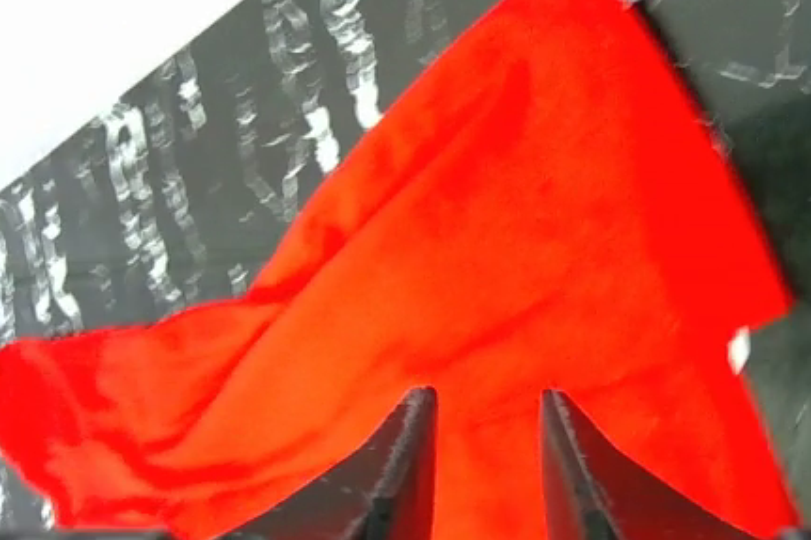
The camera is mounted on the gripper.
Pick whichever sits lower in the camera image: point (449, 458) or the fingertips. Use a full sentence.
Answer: In the camera image, point (449, 458) appears lower than the fingertips.
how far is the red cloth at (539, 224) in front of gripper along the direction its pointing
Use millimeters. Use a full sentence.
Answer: The remaining forward travel before the fingers are even with the red cloth at (539, 224) is 115 mm.
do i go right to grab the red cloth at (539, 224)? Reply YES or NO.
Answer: YES
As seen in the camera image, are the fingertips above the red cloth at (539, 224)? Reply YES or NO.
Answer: NO.
